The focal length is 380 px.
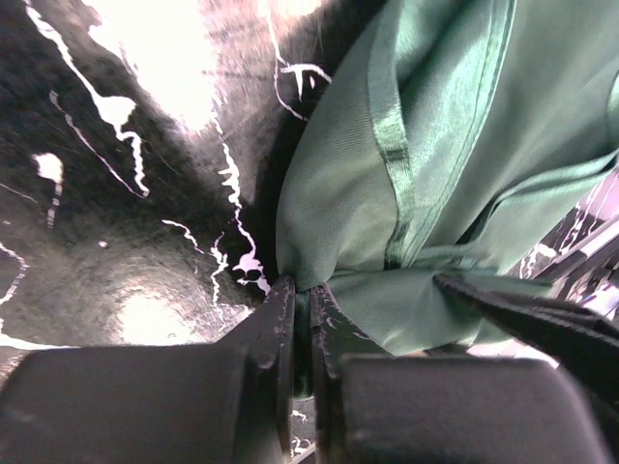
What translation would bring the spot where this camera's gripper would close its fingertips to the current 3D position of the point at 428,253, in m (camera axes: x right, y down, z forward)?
(0.065, -0.010, 0.051)

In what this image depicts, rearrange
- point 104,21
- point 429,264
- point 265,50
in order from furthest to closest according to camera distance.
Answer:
point 429,264 → point 265,50 → point 104,21

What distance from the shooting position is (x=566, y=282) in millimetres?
395

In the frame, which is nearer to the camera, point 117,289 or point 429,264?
point 117,289

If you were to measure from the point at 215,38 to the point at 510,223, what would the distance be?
20.7cm

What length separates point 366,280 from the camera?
0.17m

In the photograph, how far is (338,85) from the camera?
119 millimetres

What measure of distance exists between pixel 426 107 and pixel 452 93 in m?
0.01

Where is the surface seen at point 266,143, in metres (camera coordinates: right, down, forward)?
(-0.014, -0.029, 0.119)

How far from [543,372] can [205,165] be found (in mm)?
100

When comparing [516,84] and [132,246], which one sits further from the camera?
[516,84]

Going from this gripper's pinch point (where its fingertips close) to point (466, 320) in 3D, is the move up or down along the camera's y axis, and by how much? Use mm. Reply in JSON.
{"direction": "down", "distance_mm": 29}

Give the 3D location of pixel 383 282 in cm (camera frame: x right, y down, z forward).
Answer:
(3.3, 2.1, 17.2)

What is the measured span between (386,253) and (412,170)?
0.142 ft

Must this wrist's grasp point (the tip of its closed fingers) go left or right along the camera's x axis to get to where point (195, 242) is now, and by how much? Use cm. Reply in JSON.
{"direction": "left", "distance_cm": 3.6}

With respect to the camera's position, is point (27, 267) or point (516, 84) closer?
point (27, 267)

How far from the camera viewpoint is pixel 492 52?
0.15 metres

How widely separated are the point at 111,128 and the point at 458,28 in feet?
0.39

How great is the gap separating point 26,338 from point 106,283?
27 millimetres

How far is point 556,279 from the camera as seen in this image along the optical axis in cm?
36.9

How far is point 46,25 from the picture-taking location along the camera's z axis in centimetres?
7.7

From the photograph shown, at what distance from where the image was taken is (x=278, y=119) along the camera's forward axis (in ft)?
0.38

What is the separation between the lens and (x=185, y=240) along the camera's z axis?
0.12 metres

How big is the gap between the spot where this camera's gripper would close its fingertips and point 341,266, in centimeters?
2.1

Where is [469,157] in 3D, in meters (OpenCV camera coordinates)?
(0.078, -0.038, 0.184)

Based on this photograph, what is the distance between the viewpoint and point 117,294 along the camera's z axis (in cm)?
11.9

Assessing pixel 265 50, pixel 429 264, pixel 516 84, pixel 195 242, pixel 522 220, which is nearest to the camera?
pixel 265 50
